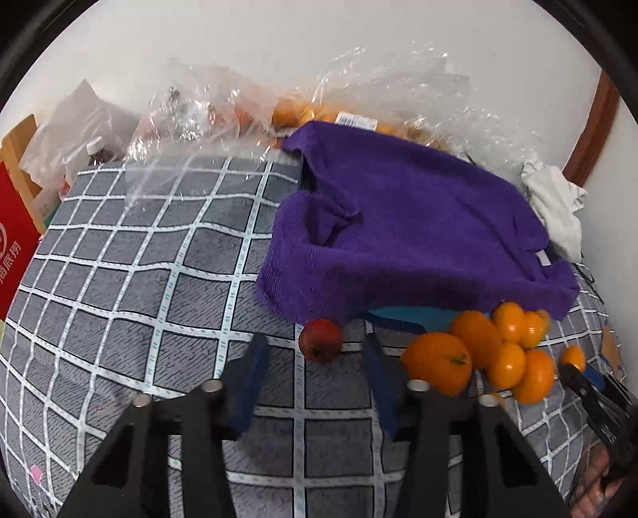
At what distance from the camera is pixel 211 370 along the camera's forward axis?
4.51 inches

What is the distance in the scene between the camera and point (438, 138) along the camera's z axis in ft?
0.972

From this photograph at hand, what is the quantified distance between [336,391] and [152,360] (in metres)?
0.105

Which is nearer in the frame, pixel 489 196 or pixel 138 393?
pixel 138 393

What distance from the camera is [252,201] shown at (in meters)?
0.191

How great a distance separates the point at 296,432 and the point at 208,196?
189 millimetres

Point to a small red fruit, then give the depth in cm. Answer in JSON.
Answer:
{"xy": [321, 340], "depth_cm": 12.0}

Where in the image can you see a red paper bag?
(12, 247)

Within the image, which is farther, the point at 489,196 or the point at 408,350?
the point at 489,196

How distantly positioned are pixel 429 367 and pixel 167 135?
0.309 metres

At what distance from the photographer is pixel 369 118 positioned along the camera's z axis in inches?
11.25

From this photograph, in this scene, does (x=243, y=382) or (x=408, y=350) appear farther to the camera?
(x=408, y=350)

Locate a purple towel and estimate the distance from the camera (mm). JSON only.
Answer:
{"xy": [403, 235], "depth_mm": 194}

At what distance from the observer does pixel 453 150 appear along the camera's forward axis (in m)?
0.289

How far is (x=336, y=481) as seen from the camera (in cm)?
8.9

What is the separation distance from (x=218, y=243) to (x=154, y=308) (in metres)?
0.064

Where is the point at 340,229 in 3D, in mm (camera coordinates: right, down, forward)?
(19, -36, 182)

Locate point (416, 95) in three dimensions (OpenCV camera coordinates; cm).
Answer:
(16.7, -29.9, 29.4)

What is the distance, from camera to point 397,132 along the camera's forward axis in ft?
1.000

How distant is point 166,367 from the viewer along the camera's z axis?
0.362 ft
